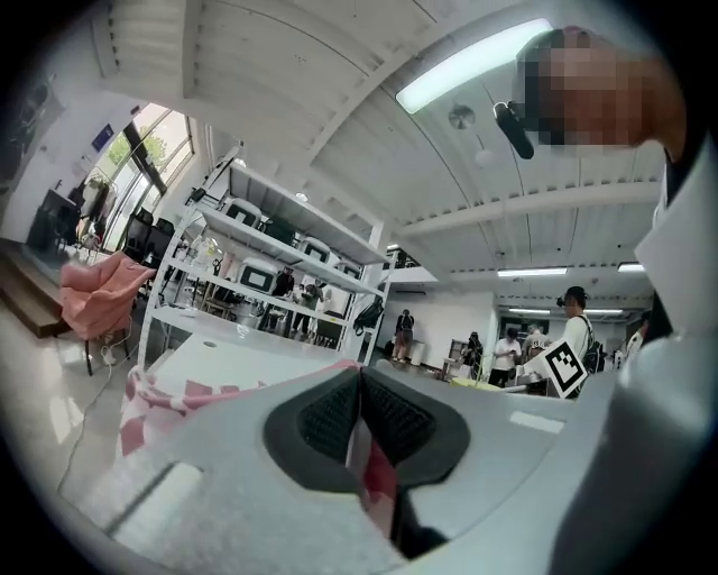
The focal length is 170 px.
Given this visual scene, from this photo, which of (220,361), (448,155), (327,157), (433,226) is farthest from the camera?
(433,226)

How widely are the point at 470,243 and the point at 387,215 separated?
1.631m

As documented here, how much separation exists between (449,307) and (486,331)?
1.343m

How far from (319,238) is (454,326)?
15.431ft

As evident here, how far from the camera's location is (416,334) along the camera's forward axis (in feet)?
17.861

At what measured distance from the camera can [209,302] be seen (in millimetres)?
1874

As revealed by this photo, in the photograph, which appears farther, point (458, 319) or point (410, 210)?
point (458, 319)

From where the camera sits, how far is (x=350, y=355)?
86.33 inches

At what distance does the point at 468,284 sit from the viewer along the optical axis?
4467mm

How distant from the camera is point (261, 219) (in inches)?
54.32

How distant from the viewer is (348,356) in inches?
85.34

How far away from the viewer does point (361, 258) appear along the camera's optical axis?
7.411 ft

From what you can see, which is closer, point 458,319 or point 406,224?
point 406,224

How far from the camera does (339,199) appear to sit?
7.879 ft

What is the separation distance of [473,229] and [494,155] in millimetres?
1567

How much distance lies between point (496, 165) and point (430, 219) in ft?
4.279

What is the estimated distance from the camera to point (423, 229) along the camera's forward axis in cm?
263.1

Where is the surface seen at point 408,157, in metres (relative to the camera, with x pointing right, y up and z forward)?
(0.584, 1.505, 1.677)

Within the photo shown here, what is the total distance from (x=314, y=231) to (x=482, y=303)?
16.176ft

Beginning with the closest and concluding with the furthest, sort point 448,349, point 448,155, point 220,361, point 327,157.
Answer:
point 220,361 < point 448,155 < point 327,157 < point 448,349

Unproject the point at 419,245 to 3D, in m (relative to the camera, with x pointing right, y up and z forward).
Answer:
(1.220, 0.820, 3.304)

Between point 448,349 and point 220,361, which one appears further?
point 448,349

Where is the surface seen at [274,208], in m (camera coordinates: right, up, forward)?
(-0.871, 0.793, 1.547)
